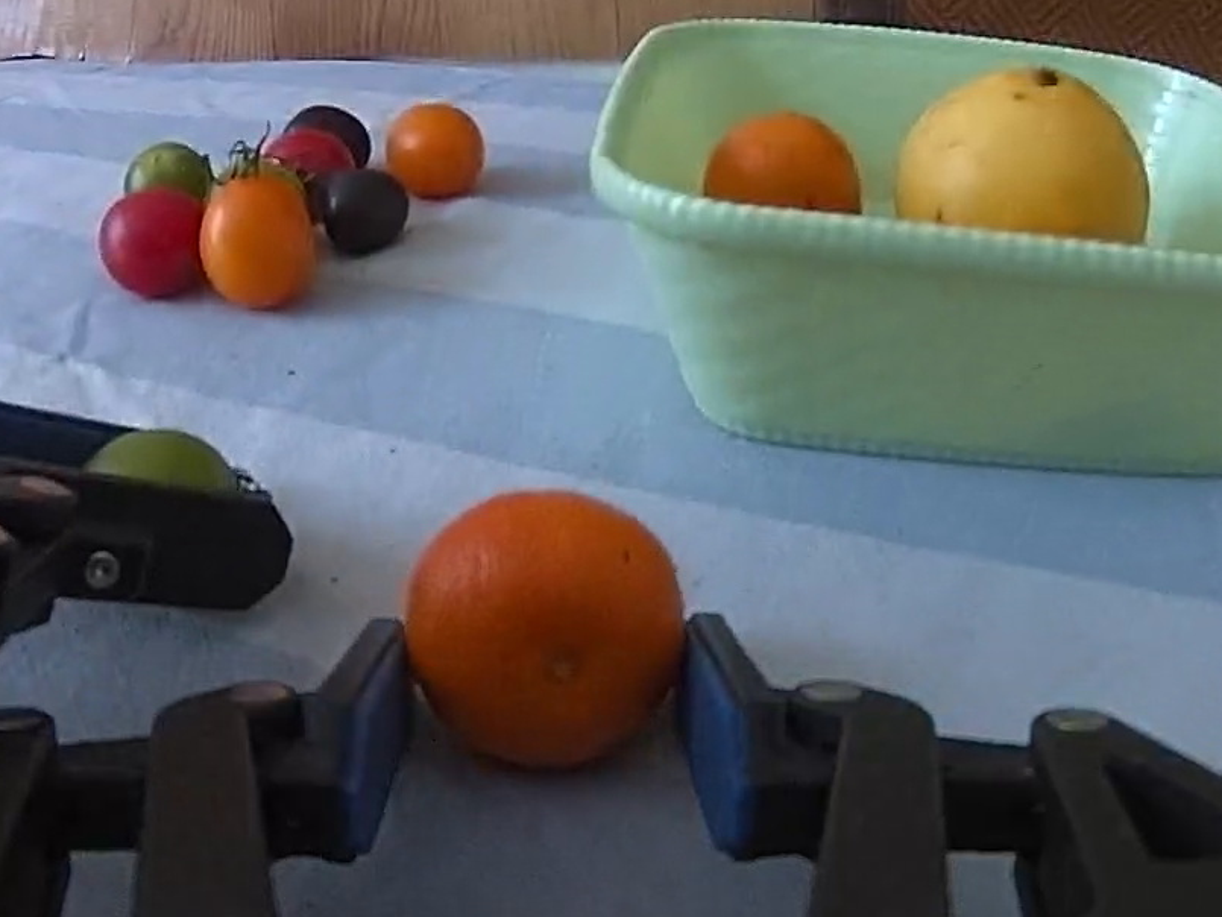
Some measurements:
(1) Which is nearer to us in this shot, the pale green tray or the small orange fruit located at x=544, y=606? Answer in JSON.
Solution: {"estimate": "small orange fruit"}
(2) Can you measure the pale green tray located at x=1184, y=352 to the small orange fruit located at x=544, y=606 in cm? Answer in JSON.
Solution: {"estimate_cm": 12.9}
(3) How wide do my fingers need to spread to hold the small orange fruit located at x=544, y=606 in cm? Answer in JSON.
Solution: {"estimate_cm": 3.2}
